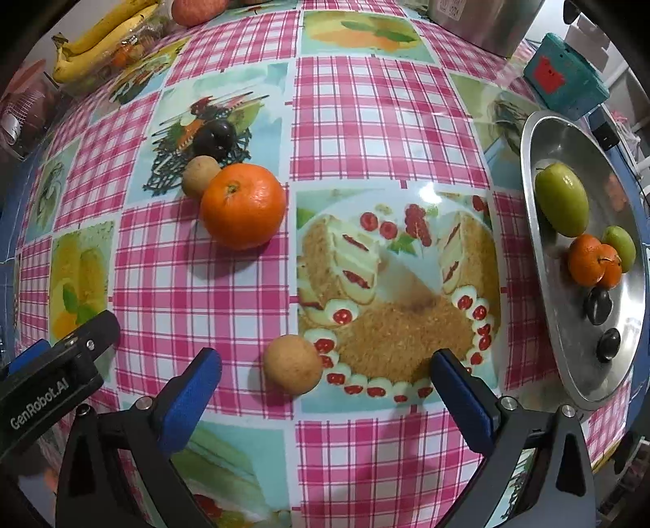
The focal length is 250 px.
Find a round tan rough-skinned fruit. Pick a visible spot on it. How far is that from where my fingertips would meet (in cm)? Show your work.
Where the fingertips would meet: pixel (325, 348), depth ~ 12.9 cm
Round tan rough-skinned fruit: pixel (292, 362), depth ~ 9.4 cm
Forward = object depth - fingertip depth = 9.4 - 12.9 = -3.5 cm
Right of the fingertips ~ -1.4 cm
Down from the fingertips ~ -0.4 cm
Total distance = sqrt(forward**2 + right**2 + down**2) = sqrt((-3.5)**2 + (-1.4)**2 + (-0.4)**2) = 3.8 cm
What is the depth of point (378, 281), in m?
0.12
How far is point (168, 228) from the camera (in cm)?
12.5
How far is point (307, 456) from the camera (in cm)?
10.8
